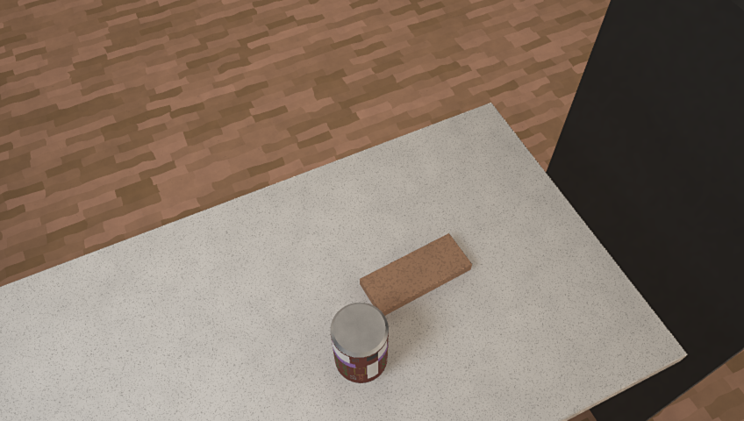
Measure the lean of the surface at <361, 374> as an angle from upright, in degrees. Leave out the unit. 0
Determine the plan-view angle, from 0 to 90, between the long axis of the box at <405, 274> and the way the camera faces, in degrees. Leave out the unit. 61
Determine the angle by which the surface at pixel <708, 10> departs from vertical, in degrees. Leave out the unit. 0
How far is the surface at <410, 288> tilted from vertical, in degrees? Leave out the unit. 90
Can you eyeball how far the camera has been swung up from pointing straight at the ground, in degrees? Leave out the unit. 33
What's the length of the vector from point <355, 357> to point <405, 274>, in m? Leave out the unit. 0.194
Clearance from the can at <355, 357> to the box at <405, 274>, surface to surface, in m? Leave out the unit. 0.030
